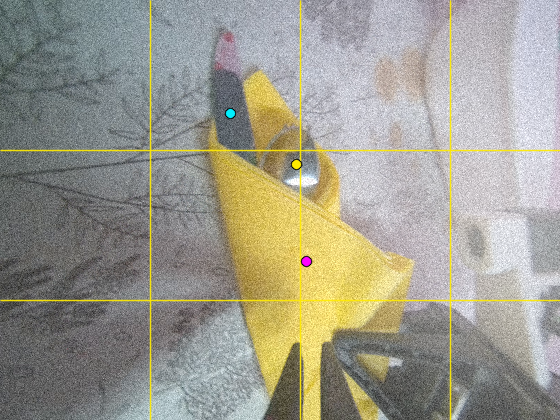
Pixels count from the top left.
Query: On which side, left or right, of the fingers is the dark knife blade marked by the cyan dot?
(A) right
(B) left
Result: B
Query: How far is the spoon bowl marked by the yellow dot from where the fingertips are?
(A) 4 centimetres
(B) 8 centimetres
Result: B
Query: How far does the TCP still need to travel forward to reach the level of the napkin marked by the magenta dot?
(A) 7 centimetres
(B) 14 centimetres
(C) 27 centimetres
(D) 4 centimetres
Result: D
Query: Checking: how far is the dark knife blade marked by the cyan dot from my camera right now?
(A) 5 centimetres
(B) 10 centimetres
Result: B
